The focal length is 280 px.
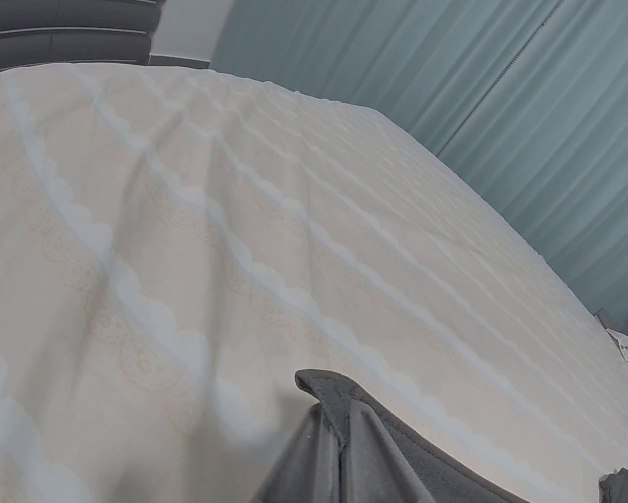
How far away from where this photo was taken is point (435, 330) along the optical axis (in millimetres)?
218

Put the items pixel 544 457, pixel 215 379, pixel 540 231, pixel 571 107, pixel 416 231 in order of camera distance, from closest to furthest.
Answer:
pixel 215 379, pixel 544 457, pixel 416 231, pixel 571 107, pixel 540 231

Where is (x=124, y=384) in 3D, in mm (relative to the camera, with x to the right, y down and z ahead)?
(-79, 53, 95)

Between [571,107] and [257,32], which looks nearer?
[571,107]

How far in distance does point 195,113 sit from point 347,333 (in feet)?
0.91

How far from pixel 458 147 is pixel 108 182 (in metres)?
1.34

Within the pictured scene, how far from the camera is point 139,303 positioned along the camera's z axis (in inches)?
4.78

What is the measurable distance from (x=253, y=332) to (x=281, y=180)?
0.17 meters

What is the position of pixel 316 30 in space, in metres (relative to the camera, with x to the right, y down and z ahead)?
(-0.008, -1.193, 1.277)

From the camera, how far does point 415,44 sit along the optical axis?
1.06 meters

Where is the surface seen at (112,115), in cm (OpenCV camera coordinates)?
(-18.4, -12.3, 20.9)

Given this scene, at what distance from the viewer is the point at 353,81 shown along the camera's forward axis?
1276mm

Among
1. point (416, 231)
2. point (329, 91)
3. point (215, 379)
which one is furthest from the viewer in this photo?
point (329, 91)

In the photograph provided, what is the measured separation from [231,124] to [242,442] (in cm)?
30.6

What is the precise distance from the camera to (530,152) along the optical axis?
995 millimetres

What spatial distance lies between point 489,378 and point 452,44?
1373mm

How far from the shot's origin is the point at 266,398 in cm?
11.9

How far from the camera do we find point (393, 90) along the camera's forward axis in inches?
47.03

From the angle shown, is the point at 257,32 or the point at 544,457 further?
the point at 257,32

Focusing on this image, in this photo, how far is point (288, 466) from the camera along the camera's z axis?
5.9 cm

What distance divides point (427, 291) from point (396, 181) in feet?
0.86

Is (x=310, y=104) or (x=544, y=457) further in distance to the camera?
(x=310, y=104)

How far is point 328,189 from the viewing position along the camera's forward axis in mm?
301
